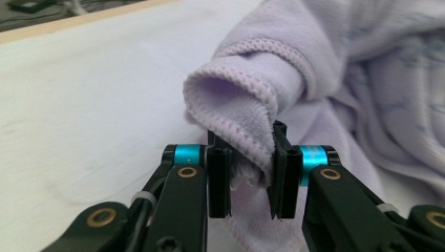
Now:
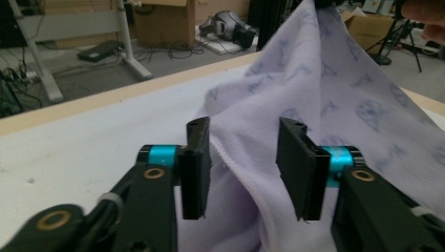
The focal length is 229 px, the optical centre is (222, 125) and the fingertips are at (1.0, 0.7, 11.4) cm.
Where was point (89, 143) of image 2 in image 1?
[10, 78]
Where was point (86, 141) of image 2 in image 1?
[5, 76]
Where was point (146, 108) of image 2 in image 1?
[85, 39]
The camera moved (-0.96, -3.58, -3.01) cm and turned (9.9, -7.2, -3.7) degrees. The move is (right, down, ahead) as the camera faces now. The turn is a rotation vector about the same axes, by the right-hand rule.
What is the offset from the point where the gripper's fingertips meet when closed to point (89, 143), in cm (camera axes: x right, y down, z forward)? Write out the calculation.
Match in image 1: (10, 78)
Lens distortion: small
Without the rotation = (10, 78) rotated by (-9.9, 7.2, 3.7) degrees = (64, 110)
Shift in y = 110 - 143 = -33 px
Pixels from centre = 110 - 125 = -15 px
Depth = (focal length · move down - pixels from centre · move ahead) / shift = (229 · (-3.58) - (-15) · (-3.01)) / (-33) = (-819.82 - 45.15) / (-33) = -864.97 / (-33) = 26.2 cm
Right of the camera ≈ -15.4 cm
Down from the camera ≈ 2.0 cm
Offset = (right, down, depth) - fingertips = (-15.4, 2.0, 26.2) - (1.0, 0.7, 11.4) = (-16.4, 1.3, 14.8) cm
Is that point where the fingertips would close? no
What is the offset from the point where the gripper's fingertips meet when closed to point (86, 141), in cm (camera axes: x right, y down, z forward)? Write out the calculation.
Match in image 1: (5, 76)
Lens distortion: small
Without the rotation = (5, 76) rotated by (-9.9, 7.2, 3.7) degrees = (60, 108)
Shift in y = 108 - 141 = -33 px
Pixels from centre = 108 - 125 = -17 px
Depth = (focal length · move down - pixels from centre · move ahead) / shift = (229 · (-3.58) - (-17) · (-3.01)) / (-33) = (-819.82 - 51.17) / (-33) = -870.99 / (-33) = 26.4 cm
Right of the camera ≈ -15.9 cm
Down from the camera ≈ 1.8 cm
Offset = (right, down, depth) - fingertips = (-15.9, 1.8, 26.4) - (1.0, 0.7, 11.4) = (-16.9, 1.1, 15.0) cm
Is that point where the fingertips would close? no
